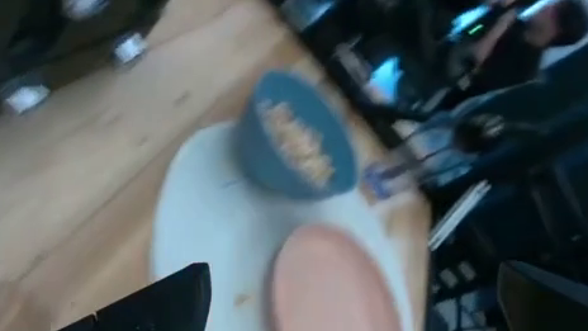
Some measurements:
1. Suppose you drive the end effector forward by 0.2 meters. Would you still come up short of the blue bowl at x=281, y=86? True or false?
True
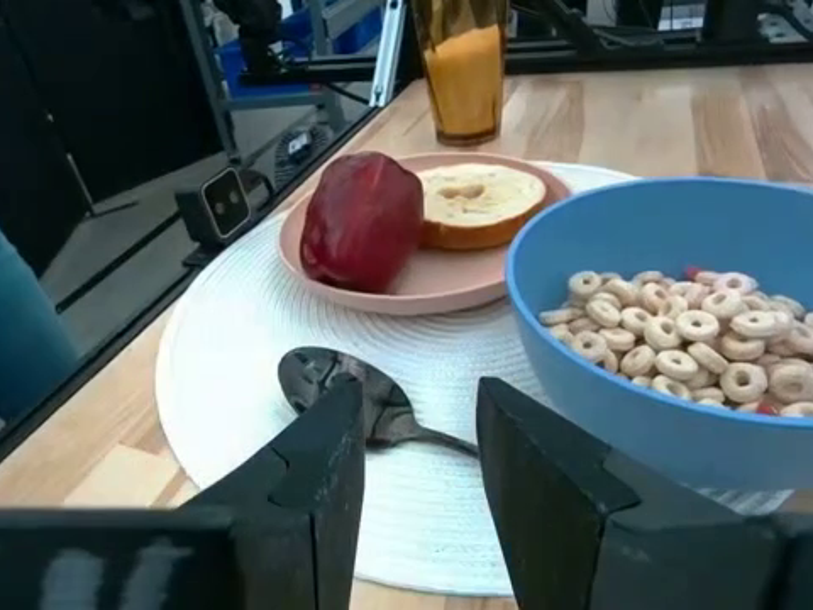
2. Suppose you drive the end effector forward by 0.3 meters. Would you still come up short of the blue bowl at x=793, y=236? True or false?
False
